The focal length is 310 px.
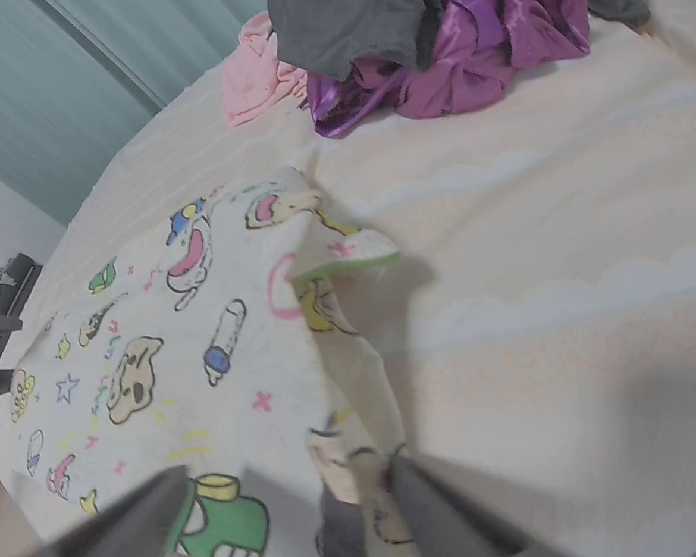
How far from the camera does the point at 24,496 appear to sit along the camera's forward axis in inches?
6.35

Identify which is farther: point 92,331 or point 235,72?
point 235,72

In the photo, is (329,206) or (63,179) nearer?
(329,206)

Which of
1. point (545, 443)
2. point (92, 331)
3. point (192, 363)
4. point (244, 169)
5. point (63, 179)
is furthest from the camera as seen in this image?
point (63, 179)

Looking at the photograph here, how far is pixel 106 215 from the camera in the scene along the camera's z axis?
529 millimetres

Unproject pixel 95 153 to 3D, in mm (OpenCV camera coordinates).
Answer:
(-1493, -828, 1433)

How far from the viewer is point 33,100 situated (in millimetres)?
1063

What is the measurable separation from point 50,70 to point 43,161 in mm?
723

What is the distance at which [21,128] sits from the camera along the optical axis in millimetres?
1162

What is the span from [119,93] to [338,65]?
1.757m

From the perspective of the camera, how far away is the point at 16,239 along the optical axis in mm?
1491

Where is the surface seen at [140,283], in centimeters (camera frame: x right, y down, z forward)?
(-13.9, 0.1, 17.8)

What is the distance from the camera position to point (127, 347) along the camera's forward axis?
14.2 centimetres

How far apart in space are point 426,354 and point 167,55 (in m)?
1.734

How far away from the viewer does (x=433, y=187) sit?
0.496ft

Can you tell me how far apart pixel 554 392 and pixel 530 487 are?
0.028 meters

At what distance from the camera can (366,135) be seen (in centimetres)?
20.5

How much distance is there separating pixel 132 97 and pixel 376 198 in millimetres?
1789

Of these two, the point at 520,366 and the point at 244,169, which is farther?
the point at 244,169

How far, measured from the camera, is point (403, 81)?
180mm

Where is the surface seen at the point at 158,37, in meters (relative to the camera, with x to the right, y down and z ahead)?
(-0.799, -1.158, 1.060)

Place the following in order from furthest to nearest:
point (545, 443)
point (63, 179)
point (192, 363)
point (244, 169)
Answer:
point (63, 179) → point (244, 169) → point (192, 363) → point (545, 443)

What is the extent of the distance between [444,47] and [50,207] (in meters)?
2.861
